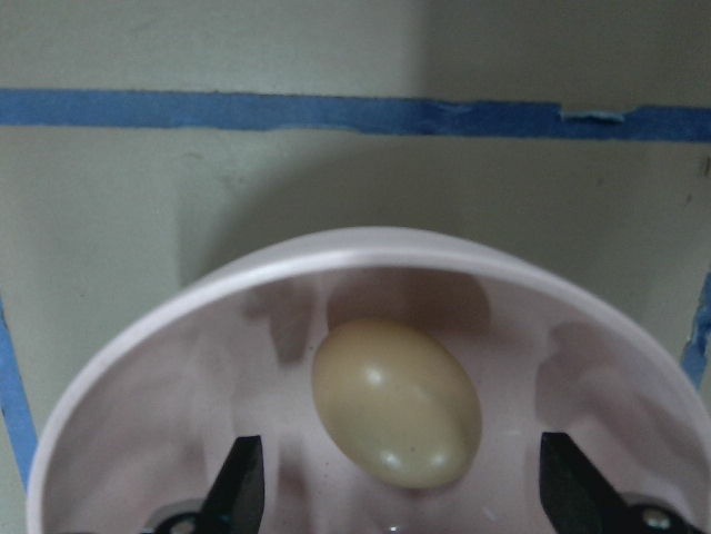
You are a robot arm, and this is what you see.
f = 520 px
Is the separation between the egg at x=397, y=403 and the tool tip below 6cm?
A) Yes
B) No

A)

